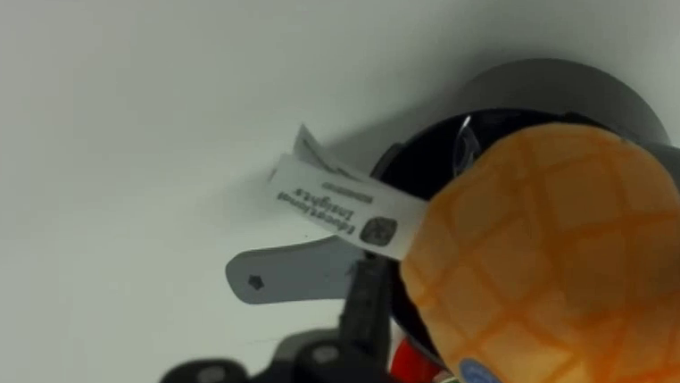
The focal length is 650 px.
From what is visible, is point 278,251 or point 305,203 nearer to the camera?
point 305,203

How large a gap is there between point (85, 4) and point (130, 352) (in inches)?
7.84

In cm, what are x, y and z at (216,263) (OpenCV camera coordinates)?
(-6.6, 3.9, 36.7)

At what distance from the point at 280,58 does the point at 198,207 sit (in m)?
0.095

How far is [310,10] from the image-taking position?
0.989 feet

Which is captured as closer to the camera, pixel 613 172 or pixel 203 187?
pixel 613 172

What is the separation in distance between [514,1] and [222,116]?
0.498ft

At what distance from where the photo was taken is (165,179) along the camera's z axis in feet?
1.178

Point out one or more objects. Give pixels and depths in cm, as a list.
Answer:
- pineapple (573, 238): 14.7 cm
- white tag (350, 207): 17.8 cm

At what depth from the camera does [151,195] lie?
36.5 cm

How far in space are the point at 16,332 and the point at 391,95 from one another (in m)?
0.289

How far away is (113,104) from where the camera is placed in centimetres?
35.3

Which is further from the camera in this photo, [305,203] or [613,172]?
[305,203]

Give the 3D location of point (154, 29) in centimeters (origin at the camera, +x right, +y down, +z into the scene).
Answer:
(-8.7, -7.7, 33.1)

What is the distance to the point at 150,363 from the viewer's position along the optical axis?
409 millimetres

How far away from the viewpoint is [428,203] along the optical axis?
0.180 meters

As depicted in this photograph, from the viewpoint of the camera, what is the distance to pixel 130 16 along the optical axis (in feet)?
1.092

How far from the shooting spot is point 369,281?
146mm
